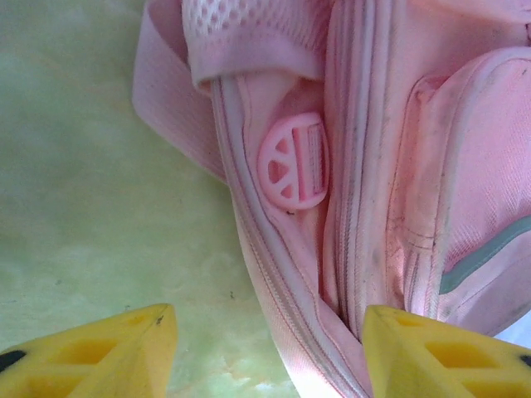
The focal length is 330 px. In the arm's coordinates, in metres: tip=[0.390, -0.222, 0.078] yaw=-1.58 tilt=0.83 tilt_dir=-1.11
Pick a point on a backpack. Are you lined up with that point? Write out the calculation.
Backpack: pixel (362, 124)
Where the gripper would land if lowered vertically: (171, 251)
Offset right in the picture ≈ 0.036 m
Offset up in the picture ≈ 0.051 m
Picture right, in the arm's axes = (cos(yaw), sin(yaw)) = (cos(-1.58), sin(-1.58)) = (-0.009, -1.000)
Picture up, in the arm's axes = (-sin(yaw), cos(yaw)) = (1.000, -0.009)
Move = offset right × picture right + offset up × picture up = 0.036 × (-0.009, -1.000) + 0.051 × (1.000, -0.009) = (0.051, -0.036) m
Target = tip + move = (0.390, -0.222) + (0.051, -0.036) = (0.441, -0.258) m
Length of the move = √(0.051² + (-0.036)²) = 0.062 m
Lined up (within 0.02 m)? 0.062 ≥ 0.02, so no
